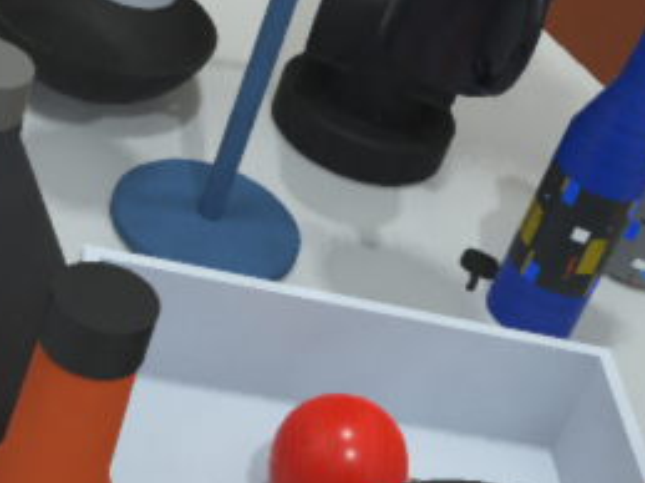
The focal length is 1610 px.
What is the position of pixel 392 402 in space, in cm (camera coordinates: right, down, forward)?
(3.9, 9.0, 90.1)

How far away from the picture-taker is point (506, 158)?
3.937 feet

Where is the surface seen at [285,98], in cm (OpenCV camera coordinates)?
(-2.6, -9.9, 111.2)

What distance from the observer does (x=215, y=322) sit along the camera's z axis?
0.855m

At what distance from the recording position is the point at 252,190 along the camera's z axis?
103.0 centimetres

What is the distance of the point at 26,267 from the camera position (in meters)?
0.509

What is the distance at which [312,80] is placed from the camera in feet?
3.693

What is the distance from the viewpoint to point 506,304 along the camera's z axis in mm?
1016

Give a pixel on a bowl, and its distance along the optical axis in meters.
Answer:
(95, 31), 1.140 meters

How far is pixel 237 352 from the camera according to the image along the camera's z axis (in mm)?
869

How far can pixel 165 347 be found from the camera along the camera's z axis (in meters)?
0.862
